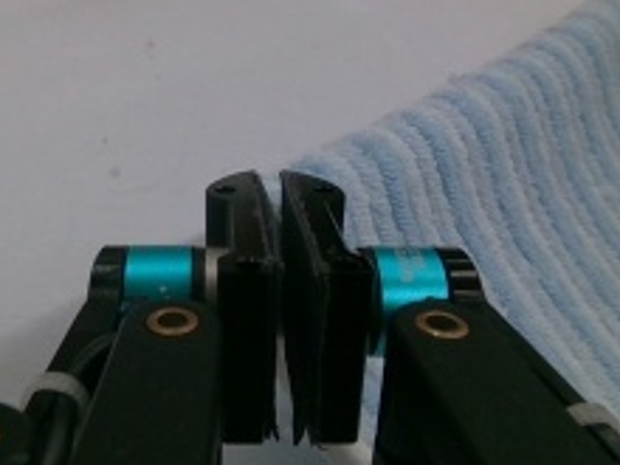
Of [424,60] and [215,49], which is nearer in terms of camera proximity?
[215,49]

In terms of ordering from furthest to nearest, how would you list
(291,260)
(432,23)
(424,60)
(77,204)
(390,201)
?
(432,23) > (424,60) > (390,201) > (77,204) > (291,260)

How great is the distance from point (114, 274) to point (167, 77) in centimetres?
13.2

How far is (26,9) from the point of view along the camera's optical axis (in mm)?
191

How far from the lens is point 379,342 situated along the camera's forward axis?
0.083 metres

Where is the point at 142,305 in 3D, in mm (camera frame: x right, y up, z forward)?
(-20, -9, 71)

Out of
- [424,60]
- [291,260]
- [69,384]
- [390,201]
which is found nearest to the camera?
[69,384]

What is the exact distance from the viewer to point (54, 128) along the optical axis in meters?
0.165

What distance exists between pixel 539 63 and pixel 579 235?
0.203ft

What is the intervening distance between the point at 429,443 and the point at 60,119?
14.3 cm

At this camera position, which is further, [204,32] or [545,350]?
[204,32]

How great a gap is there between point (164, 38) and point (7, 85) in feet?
0.201

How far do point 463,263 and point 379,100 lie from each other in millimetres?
155

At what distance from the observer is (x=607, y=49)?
0.788ft

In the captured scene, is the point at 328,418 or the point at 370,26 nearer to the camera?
the point at 328,418

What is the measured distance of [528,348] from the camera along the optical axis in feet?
0.241

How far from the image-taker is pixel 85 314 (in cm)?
7.4

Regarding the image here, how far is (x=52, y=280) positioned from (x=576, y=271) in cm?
15.6

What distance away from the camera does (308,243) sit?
8.5cm

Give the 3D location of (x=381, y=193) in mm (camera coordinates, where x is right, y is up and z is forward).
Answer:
(20, 11, 179)

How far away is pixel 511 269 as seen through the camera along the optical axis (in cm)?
19.6

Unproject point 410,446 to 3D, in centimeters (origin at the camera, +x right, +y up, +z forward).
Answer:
(1.1, -2.5, 7.5)

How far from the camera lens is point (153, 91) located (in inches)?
7.45
